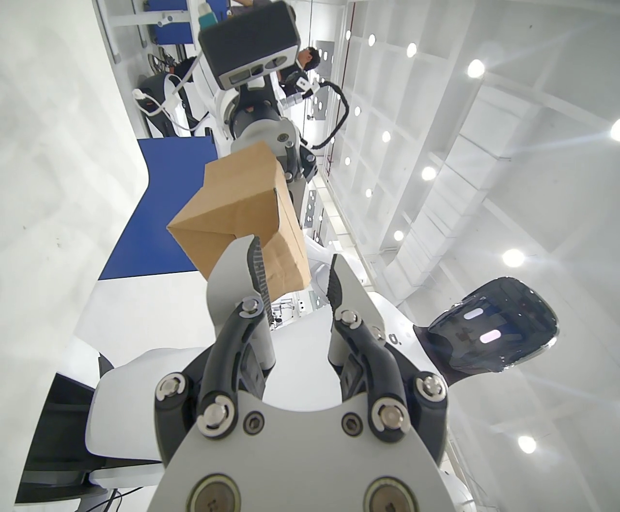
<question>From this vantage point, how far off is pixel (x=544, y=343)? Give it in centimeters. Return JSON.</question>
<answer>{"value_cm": 38.0}</answer>
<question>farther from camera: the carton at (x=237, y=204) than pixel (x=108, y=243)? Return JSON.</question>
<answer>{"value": false}</answer>
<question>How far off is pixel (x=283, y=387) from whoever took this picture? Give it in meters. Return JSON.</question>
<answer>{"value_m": 0.380}</answer>
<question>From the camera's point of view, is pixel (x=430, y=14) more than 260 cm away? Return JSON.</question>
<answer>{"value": true}</answer>
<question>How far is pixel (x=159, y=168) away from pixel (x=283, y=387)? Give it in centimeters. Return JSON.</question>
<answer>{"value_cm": 102.4}</answer>
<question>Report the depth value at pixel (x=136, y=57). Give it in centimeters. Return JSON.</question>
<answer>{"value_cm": 190.4}</answer>
